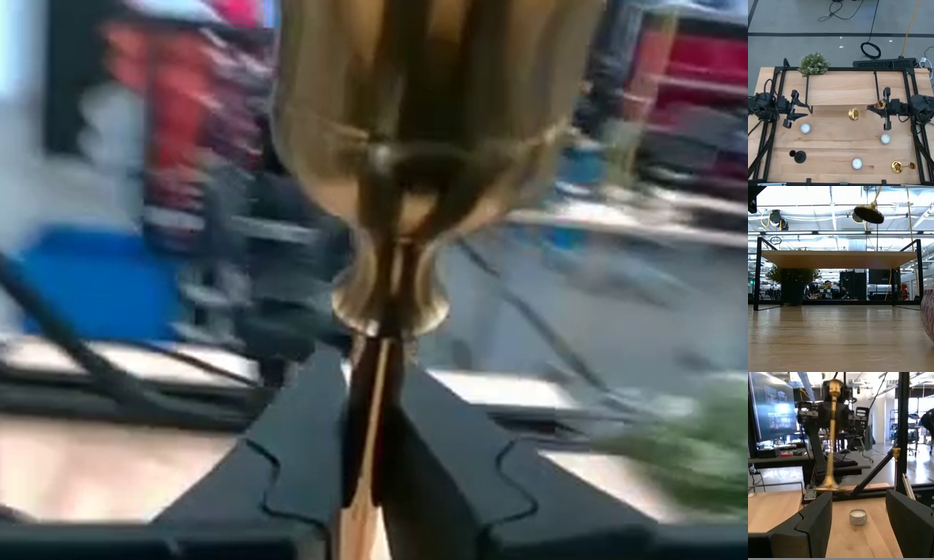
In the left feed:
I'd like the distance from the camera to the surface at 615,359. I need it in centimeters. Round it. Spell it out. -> three hundred fourteen centimetres
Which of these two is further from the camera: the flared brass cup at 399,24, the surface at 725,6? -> the surface at 725,6
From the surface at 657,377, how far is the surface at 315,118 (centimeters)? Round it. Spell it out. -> three hundred twenty-one centimetres
